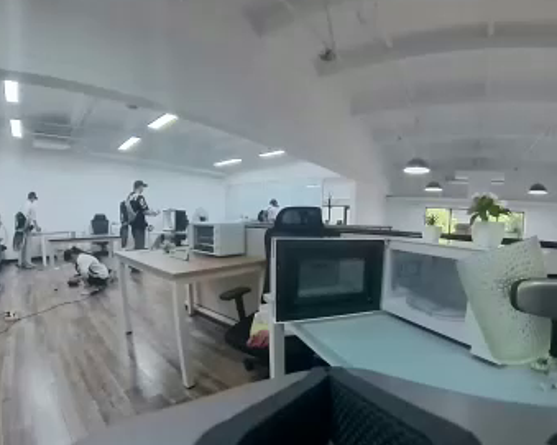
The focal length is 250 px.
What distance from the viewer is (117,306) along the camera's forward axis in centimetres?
271.7

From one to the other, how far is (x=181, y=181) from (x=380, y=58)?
193.97 inches

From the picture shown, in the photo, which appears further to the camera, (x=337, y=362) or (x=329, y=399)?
(x=337, y=362)

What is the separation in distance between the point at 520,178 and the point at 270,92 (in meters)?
5.88

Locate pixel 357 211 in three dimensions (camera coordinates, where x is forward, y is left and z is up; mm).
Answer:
(6038, -1977, 307)

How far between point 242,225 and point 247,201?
4050mm

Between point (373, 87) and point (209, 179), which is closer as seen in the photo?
point (373, 87)

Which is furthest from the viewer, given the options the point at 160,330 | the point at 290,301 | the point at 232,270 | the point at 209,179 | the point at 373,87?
the point at 209,179

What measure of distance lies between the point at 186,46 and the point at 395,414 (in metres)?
3.39

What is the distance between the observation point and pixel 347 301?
2.382ft

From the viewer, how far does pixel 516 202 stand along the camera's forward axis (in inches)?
167.51

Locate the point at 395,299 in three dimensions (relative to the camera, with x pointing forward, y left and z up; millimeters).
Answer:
(725, -376, -253)

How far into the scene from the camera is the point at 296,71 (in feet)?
12.28

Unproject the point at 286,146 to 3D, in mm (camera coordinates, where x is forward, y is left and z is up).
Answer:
(4035, -116, 1245)

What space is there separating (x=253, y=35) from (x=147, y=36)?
148.1cm

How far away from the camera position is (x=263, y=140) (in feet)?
12.06

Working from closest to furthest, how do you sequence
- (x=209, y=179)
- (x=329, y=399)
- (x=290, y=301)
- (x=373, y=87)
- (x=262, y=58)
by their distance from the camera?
(x=329, y=399) → (x=290, y=301) → (x=262, y=58) → (x=373, y=87) → (x=209, y=179)

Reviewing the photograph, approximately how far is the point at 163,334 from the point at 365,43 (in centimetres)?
444.0

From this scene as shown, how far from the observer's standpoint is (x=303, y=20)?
277.2 cm

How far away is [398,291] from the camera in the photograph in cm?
75.6

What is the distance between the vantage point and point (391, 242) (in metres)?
0.72

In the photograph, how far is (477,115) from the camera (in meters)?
3.64
